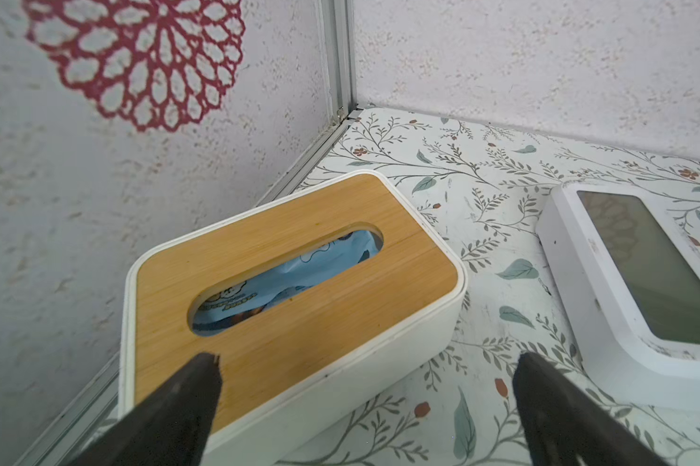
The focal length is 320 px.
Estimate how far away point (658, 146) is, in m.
0.381
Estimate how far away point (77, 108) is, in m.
0.208
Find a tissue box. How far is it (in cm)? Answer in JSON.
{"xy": [316, 353], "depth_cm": 15.0}
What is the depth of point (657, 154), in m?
0.383
